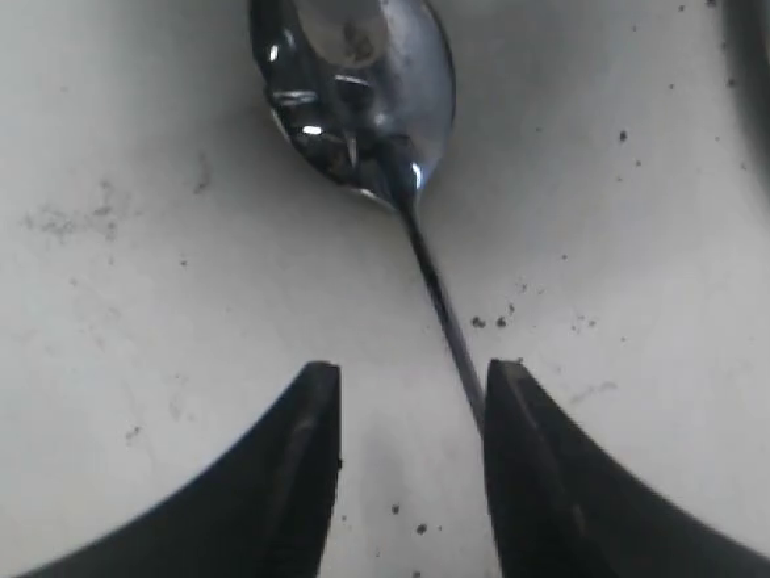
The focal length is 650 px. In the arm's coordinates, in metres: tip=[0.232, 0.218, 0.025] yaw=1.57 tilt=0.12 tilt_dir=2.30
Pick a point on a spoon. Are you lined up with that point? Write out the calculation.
Spoon: at (348, 38)
Going straight down, the gripper lands at: (402, 333)
Error right in the picture: about -0.012 m
Error up in the picture: about 0.066 m
Picture right, in the arm's axes = (cos(yaw), sin(yaw)) = (cos(1.57), sin(1.57)) = (0.001, 1.000)
Picture up, in the arm's axes = (-sin(yaw), cos(yaw)) = (-1.000, 0.001)
Move = error right * picture right + error up * picture up = -0.012 * (0.001, 1.000) + 0.066 * (-1.000, 0.001) = (-0.066, -0.012) m
Target = tip + move = (0.232, 0.218) + (-0.066, -0.012) = (0.166, 0.206) m
Distance to move = sqrt((-0.066)^2 + (-0.012)^2) = 0.067 m
Lined up (within 0.02 m)? 0.067 >= 0.02, so no
